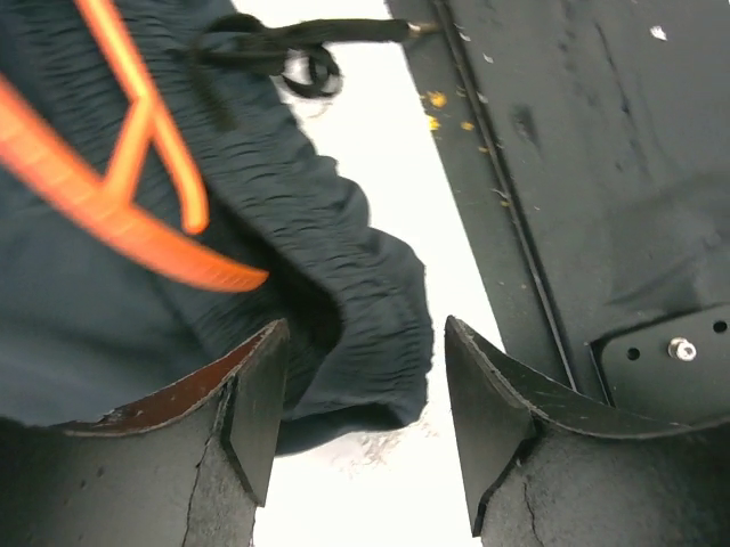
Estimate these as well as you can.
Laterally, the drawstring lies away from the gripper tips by 47 millimeters to the left.
